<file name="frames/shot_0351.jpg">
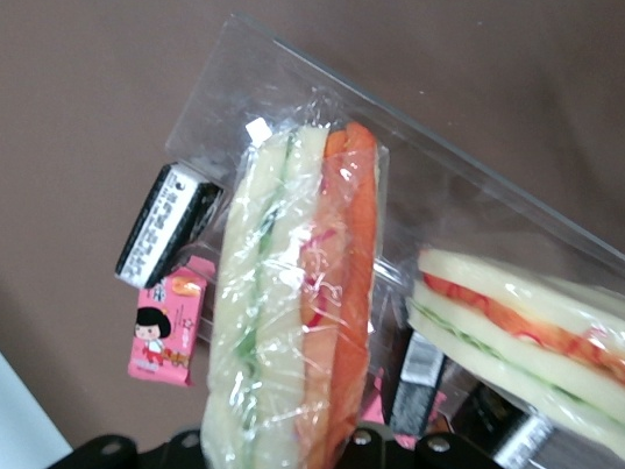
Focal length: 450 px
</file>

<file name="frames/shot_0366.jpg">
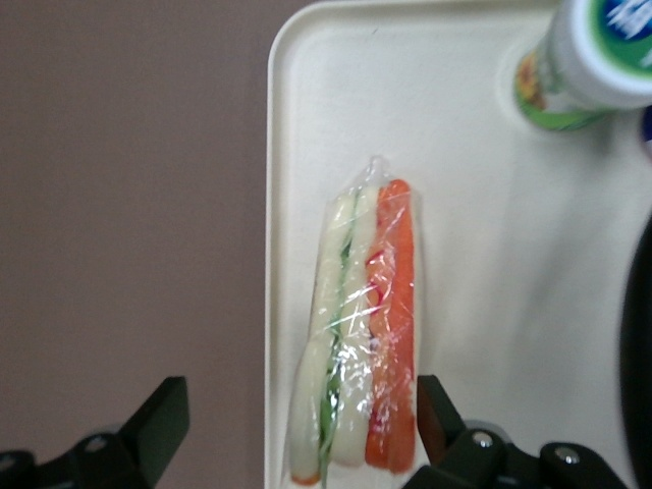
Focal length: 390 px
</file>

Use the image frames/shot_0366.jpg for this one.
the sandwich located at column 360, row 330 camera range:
17.0 cm.
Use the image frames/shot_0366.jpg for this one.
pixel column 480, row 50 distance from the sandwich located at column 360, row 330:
16.1 cm.
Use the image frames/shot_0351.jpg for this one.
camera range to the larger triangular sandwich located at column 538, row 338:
18.6 cm.
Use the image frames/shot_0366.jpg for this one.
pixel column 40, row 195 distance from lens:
27.5 cm.
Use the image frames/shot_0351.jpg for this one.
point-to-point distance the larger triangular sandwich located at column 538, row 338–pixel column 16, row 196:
43.4 cm.
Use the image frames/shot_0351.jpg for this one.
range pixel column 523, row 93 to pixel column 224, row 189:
24.4 cm.
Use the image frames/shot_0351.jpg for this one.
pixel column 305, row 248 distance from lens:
12.2 cm.
